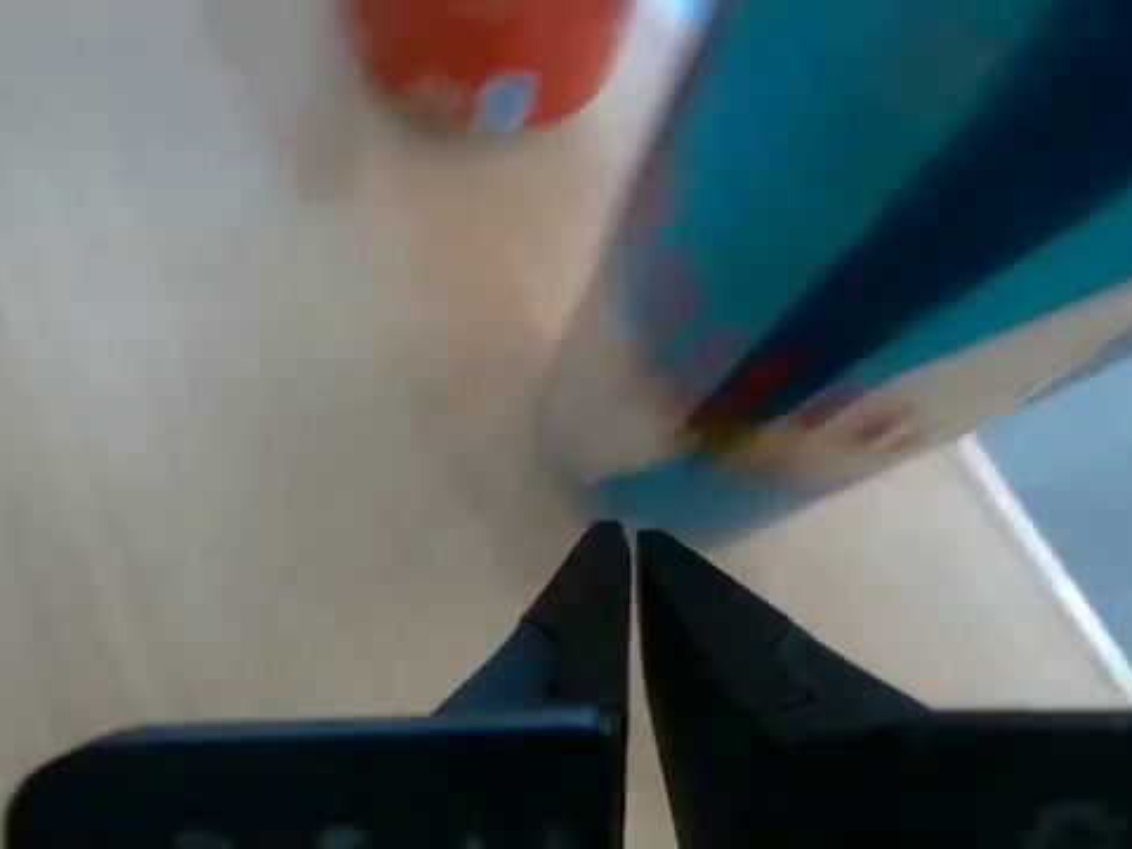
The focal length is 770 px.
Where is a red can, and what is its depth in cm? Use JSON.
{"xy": [496, 67], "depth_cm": 15.3}
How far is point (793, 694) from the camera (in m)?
0.061
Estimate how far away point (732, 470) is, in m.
0.113
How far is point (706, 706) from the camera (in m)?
0.069
